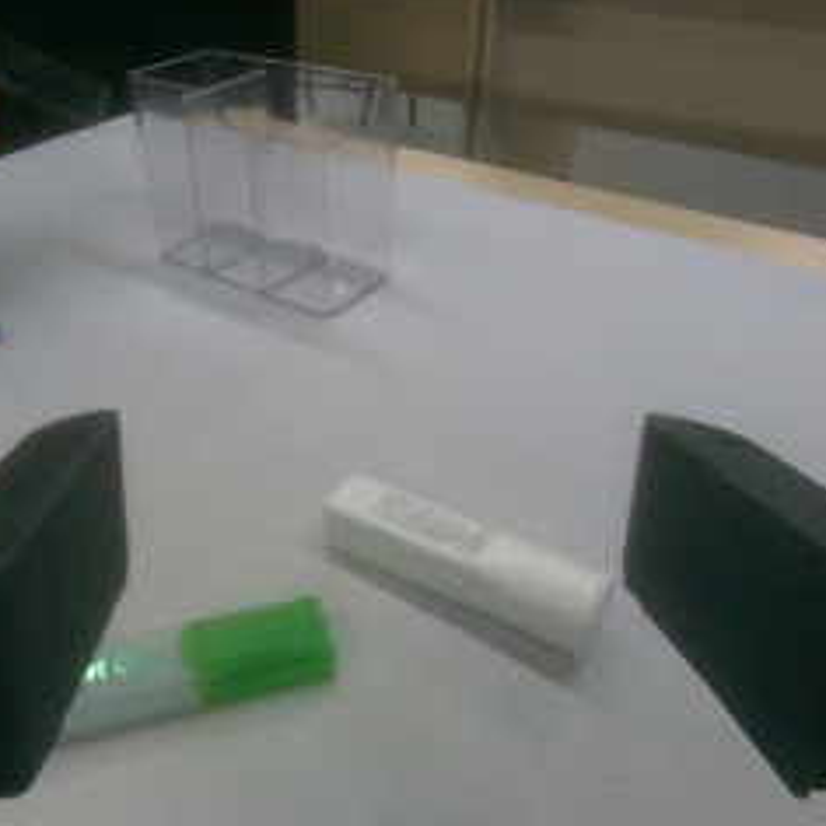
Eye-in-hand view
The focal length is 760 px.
Need to know how long the white eraser is before moving on. Tell me briefly. -> Roughly 8.8 centimetres.
Quick check: width of the white eraser? Tell me briefly. -> roughly 2.3 centimetres
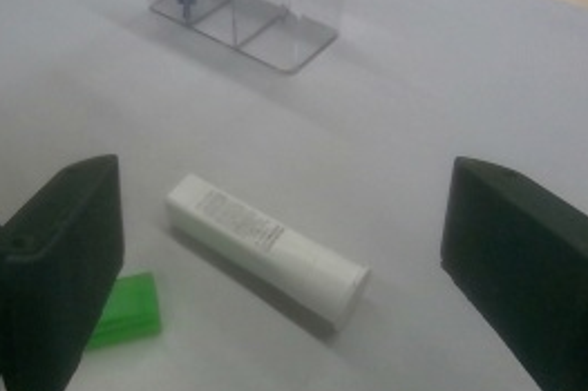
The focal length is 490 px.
Need to know how long the white tube is before moving on. Tell me briefly. -> Roughly 8.8 centimetres.
Quick check: width of the white tube? Tell me briefly. -> roughly 2.3 centimetres
